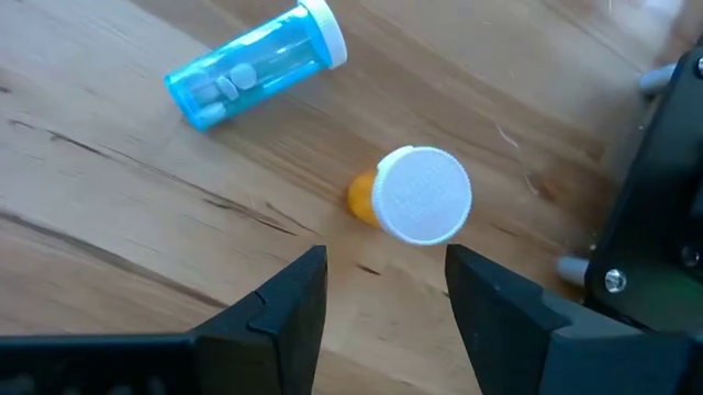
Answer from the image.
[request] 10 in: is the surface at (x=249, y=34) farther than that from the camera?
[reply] nope
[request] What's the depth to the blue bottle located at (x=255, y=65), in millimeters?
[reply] The depth is 128 mm.
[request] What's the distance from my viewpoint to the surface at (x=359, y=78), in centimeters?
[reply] About 15.3 cm.
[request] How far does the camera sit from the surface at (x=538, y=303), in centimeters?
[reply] It's 6.9 cm away.
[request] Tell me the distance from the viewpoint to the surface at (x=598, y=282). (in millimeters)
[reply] That's 155 mm.
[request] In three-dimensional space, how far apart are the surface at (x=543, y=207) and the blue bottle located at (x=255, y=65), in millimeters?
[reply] approx 144 mm
